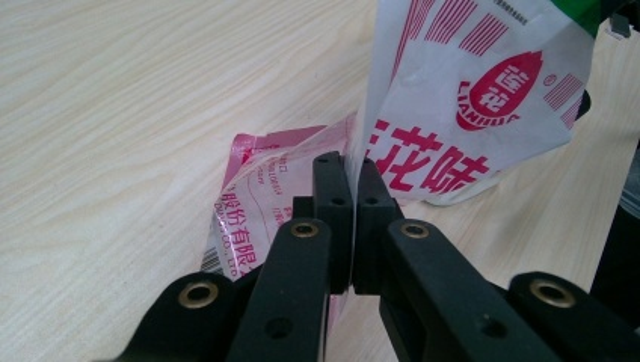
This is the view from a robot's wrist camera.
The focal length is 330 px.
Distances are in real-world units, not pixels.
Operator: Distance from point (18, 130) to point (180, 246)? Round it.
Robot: 13 cm
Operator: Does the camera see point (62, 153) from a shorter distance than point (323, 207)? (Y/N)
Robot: N
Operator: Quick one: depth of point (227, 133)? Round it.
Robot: 22 cm
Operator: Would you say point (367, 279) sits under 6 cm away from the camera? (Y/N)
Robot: N
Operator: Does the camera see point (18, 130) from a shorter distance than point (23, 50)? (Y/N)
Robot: Y
